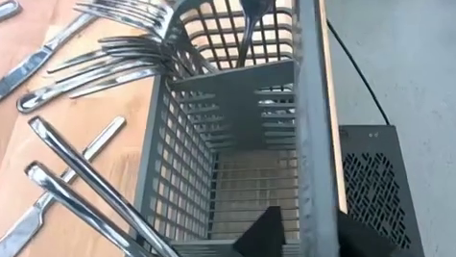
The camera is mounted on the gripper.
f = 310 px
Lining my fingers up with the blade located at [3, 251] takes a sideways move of 24.0 centimetres left.
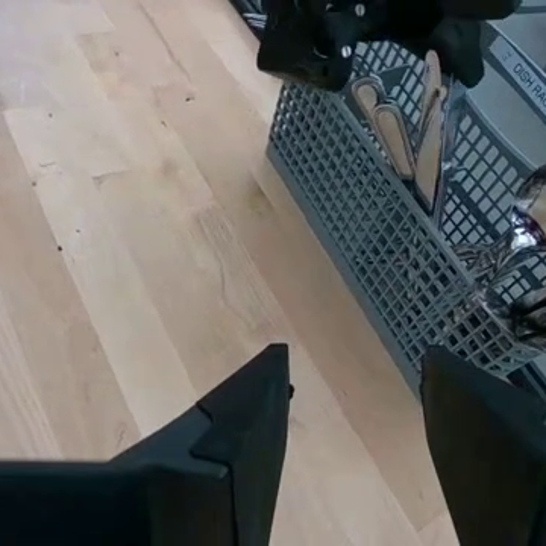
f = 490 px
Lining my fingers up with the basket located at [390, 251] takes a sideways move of 4.9 centimetres right.
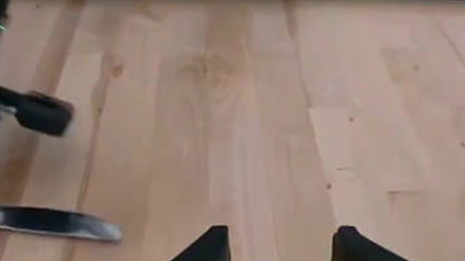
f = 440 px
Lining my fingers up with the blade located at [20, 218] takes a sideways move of 16.9 centimetres left.
